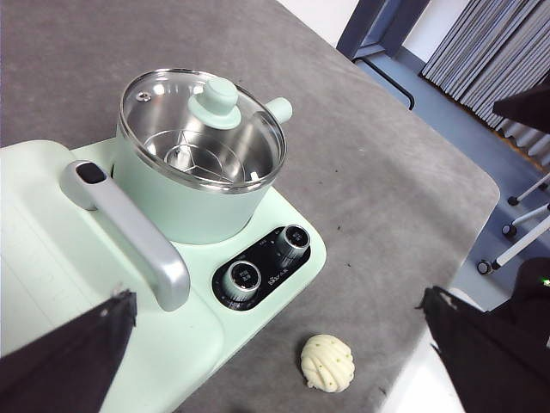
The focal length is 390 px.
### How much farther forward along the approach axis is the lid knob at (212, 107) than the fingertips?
Projected onto the approach axis, the distance from the fingertips to the lid knob at (212, 107) comes to 24.5 centimetres.

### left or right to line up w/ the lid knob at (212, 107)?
Relative to the end effector, the lid knob at (212, 107) falls on the left.

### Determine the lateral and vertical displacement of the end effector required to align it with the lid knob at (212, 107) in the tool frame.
Aligning the claw with the lid knob at (212, 107) in gripper coordinates takes 6.1 centimetres to the left and 3.3 centimetres up.

